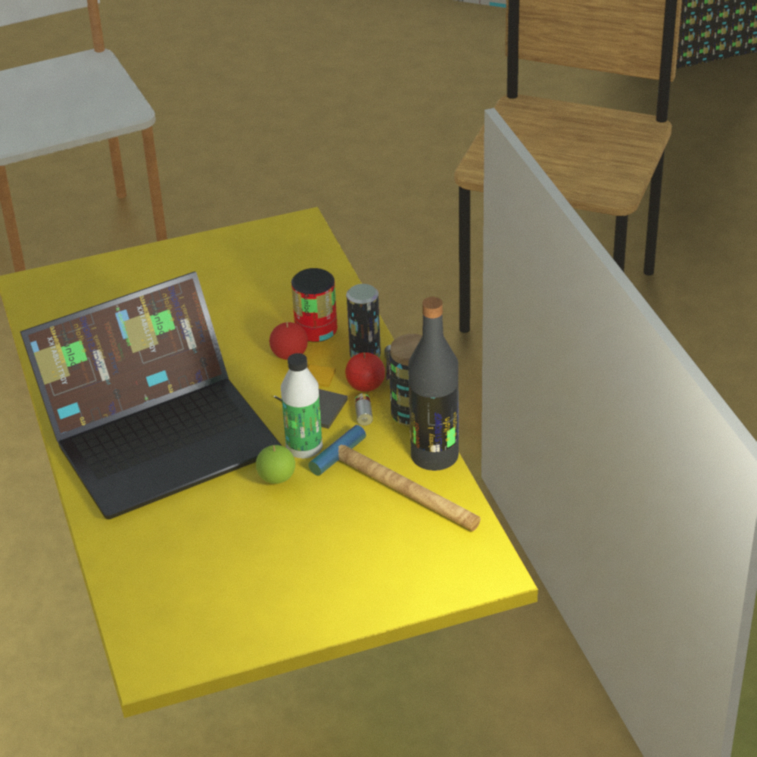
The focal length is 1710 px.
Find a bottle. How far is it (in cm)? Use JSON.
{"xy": [301, 409], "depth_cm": 265.4}
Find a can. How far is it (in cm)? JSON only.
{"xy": [315, 303], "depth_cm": 289.1}
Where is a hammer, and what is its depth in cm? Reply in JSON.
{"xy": [388, 477], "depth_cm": 264.5}
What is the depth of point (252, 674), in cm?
239.3
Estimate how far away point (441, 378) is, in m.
2.570
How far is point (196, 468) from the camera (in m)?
2.690
